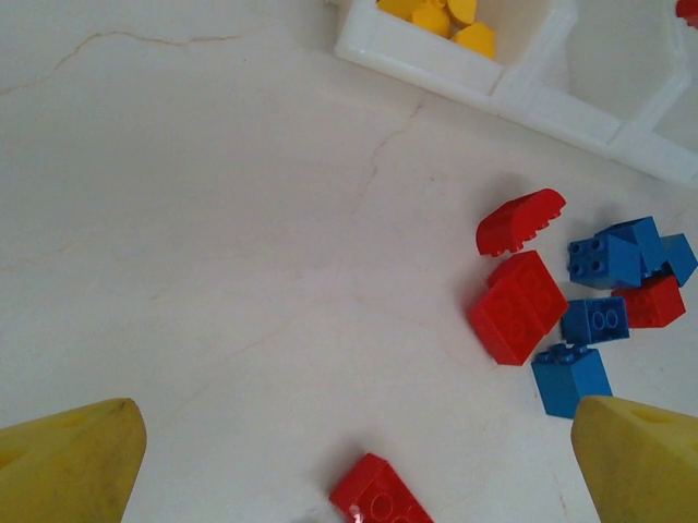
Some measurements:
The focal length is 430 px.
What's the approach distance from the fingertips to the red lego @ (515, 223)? 18.3 centimetres.
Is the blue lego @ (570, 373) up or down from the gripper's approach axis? Down.
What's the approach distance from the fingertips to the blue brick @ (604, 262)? 20.7 centimetres.
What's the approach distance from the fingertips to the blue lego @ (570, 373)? 14.5 centimetres.
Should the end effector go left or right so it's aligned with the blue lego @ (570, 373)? Right.
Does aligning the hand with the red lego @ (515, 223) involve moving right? Yes.
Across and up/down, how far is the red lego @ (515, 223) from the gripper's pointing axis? Right 10.1 centimetres and down 2.3 centimetres.
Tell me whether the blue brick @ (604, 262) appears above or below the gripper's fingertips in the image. Above.
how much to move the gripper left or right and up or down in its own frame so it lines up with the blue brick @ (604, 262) Right 18.0 centimetres and down 6.1 centimetres.
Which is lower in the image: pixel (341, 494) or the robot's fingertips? Pixel (341, 494).
